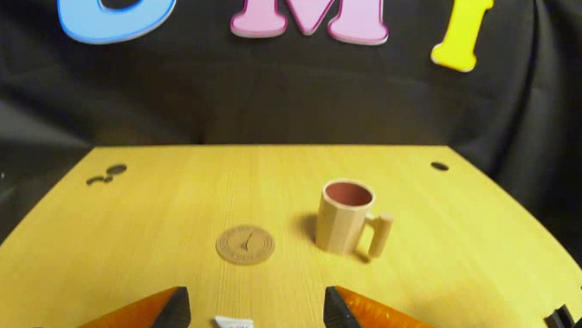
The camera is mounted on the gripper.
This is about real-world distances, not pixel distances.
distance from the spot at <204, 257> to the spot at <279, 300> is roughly 13.6 centimetres
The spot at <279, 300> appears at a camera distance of 32.4 centimetres.
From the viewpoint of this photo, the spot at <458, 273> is 37.3 centimetres away.
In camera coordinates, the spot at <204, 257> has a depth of 38.0 centimetres.
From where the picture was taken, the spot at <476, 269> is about 37.8 centimetres away.
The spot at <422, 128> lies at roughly 74.2 centimetres from the camera.
